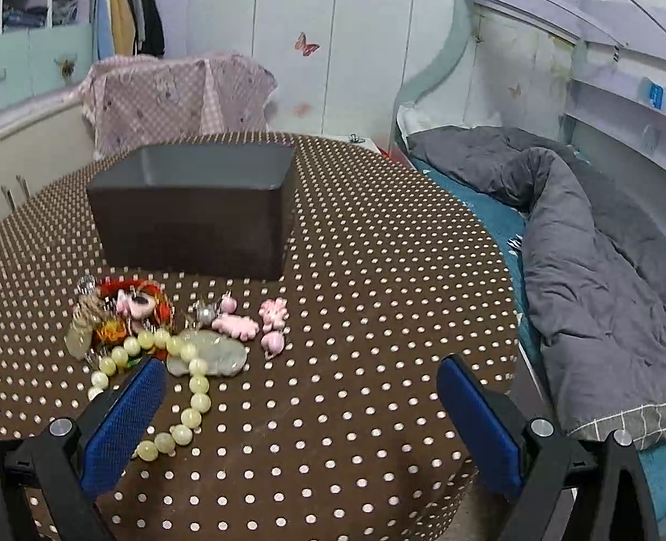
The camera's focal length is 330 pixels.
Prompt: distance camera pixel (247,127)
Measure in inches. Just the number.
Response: 50.1

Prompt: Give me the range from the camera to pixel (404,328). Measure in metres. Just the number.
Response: 0.198

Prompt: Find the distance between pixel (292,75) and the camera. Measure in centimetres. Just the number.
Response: 146.7

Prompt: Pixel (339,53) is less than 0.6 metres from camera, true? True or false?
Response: False.

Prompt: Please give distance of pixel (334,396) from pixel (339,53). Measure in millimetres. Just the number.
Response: 1692

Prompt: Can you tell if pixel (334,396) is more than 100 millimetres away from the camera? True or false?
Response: True.

